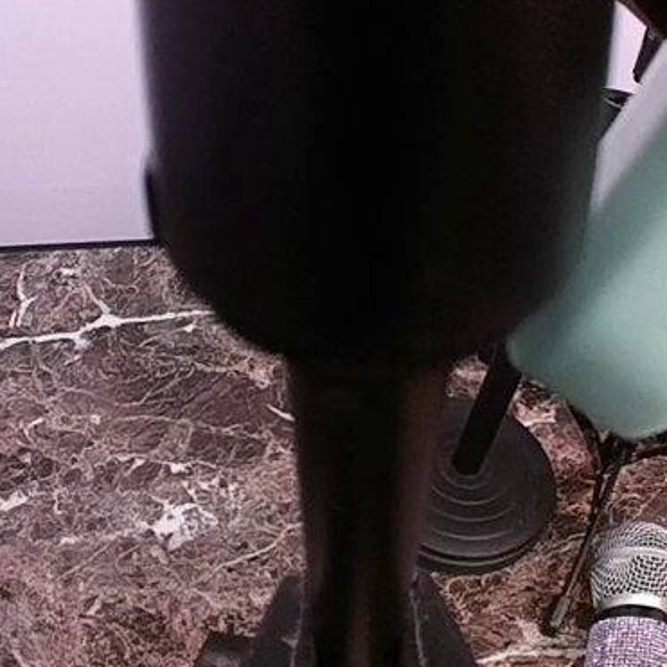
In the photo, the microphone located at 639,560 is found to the right of the gripper.
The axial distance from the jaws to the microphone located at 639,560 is 4in.
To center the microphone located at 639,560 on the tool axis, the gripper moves 5in right and 5in down.
